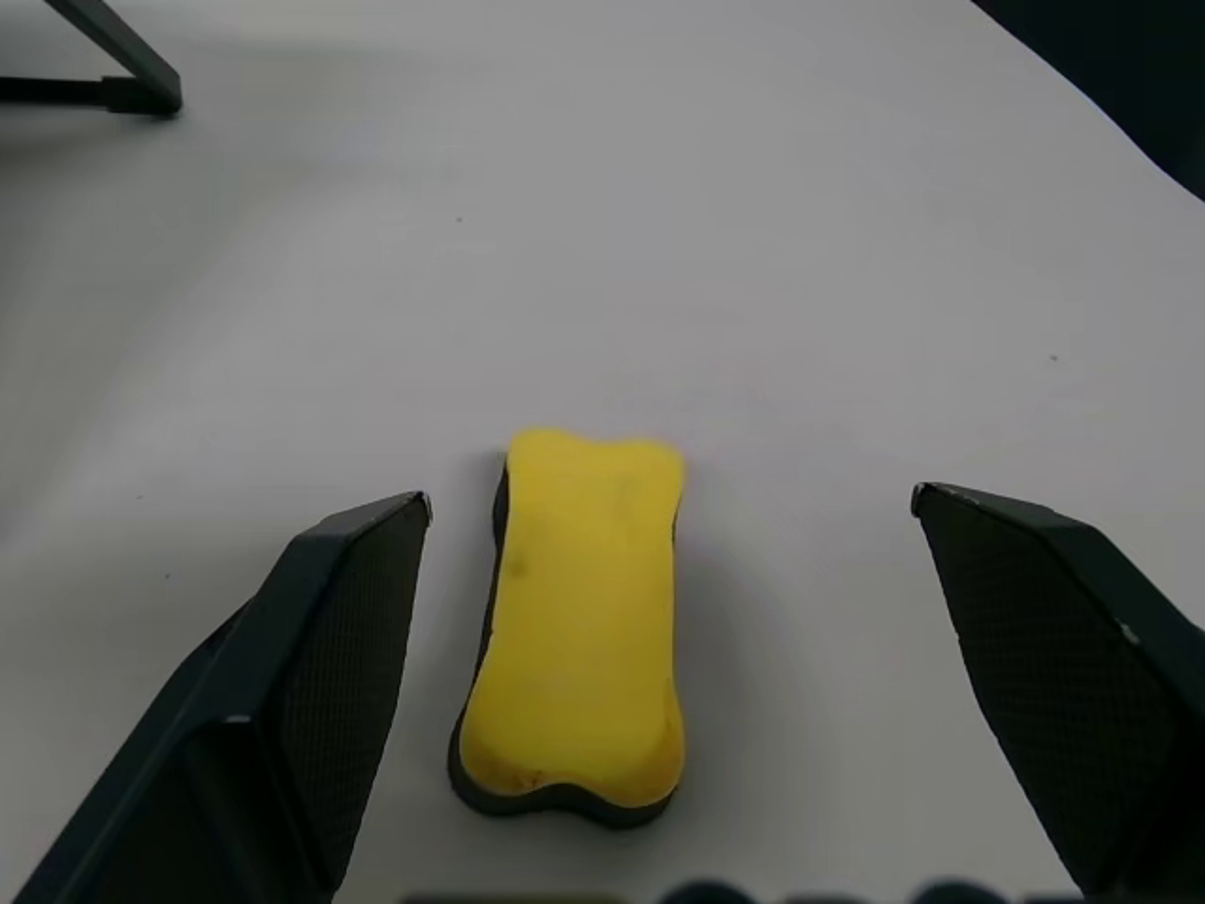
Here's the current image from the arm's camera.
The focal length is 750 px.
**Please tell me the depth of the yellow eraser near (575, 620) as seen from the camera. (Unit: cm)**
12.0

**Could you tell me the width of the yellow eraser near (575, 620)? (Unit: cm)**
3.0

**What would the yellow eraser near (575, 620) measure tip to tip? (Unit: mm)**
64

